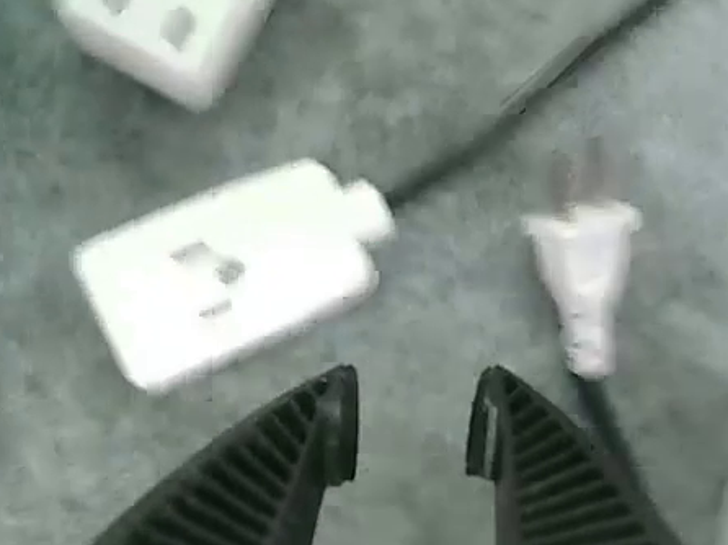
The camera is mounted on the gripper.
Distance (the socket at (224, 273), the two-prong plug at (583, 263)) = 3 inches
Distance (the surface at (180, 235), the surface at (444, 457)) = 3 inches
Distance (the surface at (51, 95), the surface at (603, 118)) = 5 inches
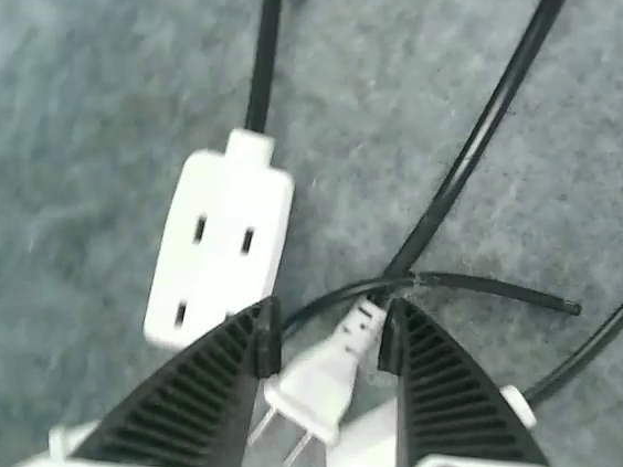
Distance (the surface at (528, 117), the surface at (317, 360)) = 3 inches
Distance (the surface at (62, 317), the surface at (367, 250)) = 4 inches
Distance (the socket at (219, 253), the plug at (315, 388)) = 2 inches
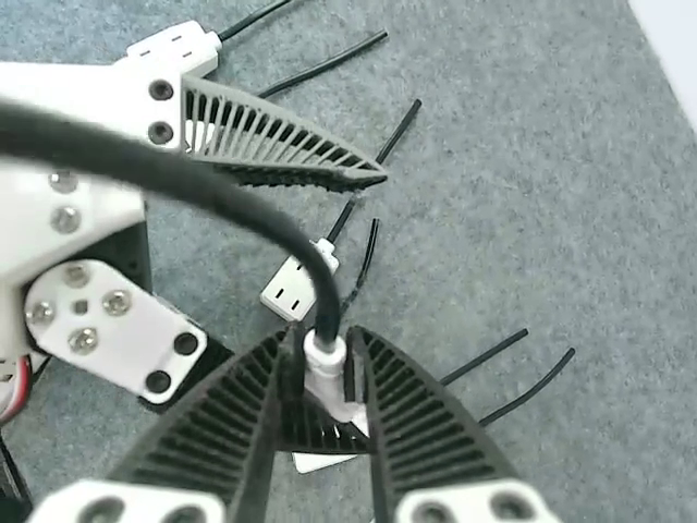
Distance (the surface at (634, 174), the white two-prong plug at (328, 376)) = 14 inches
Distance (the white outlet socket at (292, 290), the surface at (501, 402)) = 6 inches
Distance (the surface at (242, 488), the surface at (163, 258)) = 10 inches
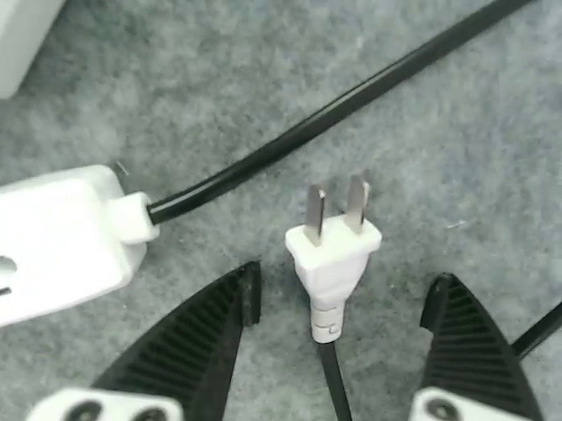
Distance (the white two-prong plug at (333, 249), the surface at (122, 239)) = 2 inches
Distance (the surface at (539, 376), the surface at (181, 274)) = 5 inches
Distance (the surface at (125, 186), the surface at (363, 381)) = 4 inches
